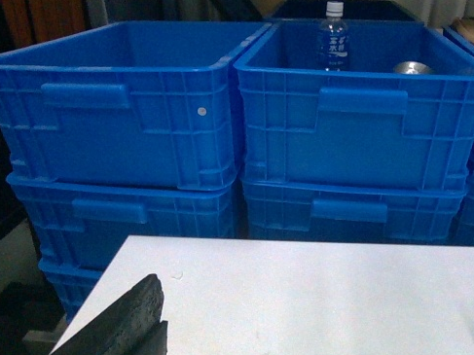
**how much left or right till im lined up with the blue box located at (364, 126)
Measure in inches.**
The lateral move that lines the hand up with the blue box located at (364, 126) is 3.3 inches right.

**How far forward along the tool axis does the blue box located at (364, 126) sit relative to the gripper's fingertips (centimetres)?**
Counting only the direction the gripper points, the blue box located at (364, 126) is ahead of the jaw tips by 38.9 centimetres.

